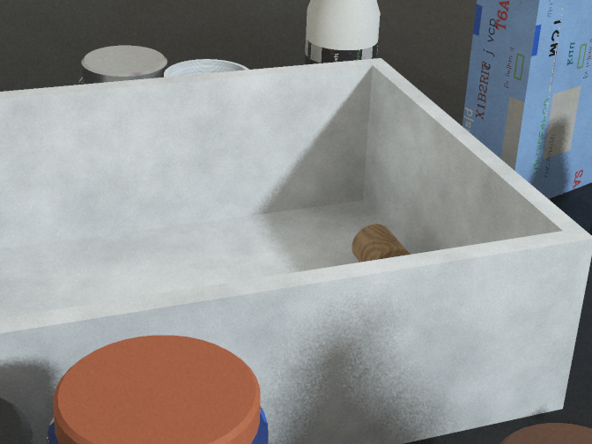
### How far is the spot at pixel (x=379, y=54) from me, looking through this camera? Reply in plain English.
Approximately 122.9 cm.

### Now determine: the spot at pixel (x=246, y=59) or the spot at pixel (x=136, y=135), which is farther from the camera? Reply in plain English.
Probably the spot at pixel (x=246, y=59).

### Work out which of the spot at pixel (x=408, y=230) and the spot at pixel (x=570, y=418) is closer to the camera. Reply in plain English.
The spot at pixel (x=570, y=418), by the look of it.

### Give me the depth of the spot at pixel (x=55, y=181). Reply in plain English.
Approximately 80.8 cm.

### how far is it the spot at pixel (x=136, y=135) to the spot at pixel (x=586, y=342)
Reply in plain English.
They're about 35.0 cm apart.

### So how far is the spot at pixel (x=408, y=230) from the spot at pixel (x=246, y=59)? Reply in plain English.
Just about 43.2 cm.

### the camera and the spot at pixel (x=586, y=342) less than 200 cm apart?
Yes.

